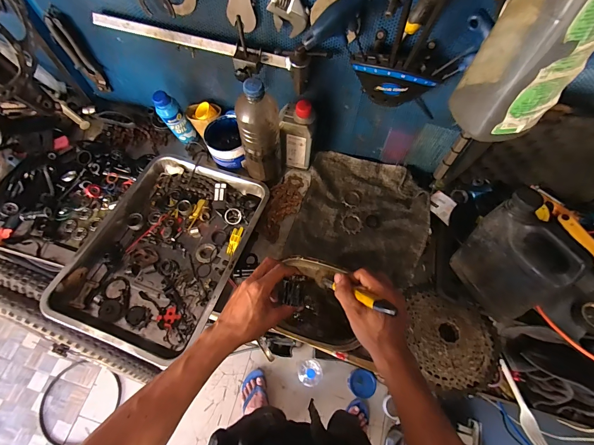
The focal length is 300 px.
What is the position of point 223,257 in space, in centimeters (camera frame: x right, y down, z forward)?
(-14.9, 7.1, 61.8)

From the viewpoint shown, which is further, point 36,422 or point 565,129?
point 36,422

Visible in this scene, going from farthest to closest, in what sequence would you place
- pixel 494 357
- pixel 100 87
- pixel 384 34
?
pixel 100 87 → pixel 494 357 → pixel 384 34

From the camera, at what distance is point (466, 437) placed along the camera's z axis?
95.9cm

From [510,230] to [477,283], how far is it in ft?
0.397

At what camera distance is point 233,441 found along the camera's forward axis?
0.457 m

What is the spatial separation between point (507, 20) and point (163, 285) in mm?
613

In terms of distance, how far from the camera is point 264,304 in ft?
1.447

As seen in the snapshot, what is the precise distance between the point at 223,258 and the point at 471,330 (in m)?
0.480

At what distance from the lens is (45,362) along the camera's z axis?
1315 millimetres

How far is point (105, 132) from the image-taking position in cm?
76.4

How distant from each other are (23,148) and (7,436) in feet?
4.027

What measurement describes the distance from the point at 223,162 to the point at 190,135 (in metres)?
0.127

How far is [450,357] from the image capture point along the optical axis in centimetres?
51.0

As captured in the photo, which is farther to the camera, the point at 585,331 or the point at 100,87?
the point at 100,87

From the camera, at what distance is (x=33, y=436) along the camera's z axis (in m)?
1.206

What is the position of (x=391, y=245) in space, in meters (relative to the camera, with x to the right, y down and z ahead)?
(0.201, 0.050, 0.649)

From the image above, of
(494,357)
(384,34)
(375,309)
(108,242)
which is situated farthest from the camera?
(108,242)

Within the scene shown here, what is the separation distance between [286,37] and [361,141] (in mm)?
269

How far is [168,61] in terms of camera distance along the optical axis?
0.613 meters

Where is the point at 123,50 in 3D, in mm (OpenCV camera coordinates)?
(-353, -350, 621)

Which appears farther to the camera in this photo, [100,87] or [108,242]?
[100,87]

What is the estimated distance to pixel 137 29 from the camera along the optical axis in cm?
54.0
